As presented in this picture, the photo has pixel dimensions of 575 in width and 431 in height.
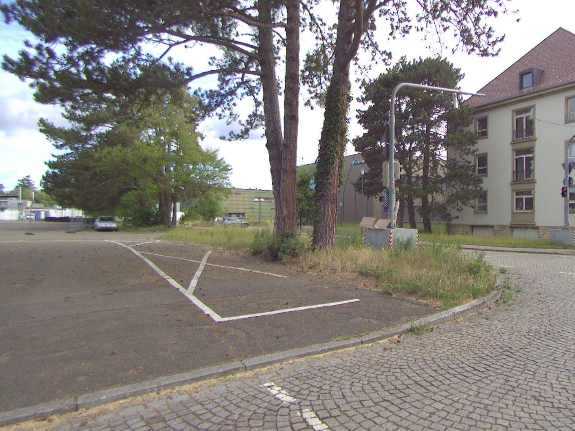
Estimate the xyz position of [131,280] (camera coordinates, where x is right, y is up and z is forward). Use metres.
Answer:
(-3.17, -1.29, 8.40)

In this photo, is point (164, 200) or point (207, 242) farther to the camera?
point (164, 200)

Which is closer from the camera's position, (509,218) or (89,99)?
(89,99)

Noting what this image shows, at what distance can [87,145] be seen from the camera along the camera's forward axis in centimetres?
4427

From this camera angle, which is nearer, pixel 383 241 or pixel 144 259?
pixel 144 259

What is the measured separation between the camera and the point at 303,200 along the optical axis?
44.0 m

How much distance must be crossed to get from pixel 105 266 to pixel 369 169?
95.4 ft

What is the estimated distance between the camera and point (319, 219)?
1224cm

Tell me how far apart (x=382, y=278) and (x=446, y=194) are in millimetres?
28206

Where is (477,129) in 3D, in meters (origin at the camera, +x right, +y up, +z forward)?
(16.79, 7.25, 32.91)

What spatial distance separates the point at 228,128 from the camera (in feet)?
58.5

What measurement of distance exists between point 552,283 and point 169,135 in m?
43.1

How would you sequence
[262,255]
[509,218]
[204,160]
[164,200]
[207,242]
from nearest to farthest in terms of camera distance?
[262,255] < [207,242] < [509,218] < [204,160] < [164,200]

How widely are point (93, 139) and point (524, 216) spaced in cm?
4418

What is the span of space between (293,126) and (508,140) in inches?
1155

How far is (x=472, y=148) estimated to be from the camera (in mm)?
32675

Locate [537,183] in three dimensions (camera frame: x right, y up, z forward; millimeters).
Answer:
(21274, 2655, 31361)

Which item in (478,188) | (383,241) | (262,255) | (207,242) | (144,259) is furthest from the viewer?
(478,188)

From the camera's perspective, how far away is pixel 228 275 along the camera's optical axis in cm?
892

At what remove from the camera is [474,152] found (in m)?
36.8

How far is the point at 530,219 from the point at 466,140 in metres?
8.55

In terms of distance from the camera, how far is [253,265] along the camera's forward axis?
10342mm

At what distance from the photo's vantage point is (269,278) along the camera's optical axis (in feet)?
28.6
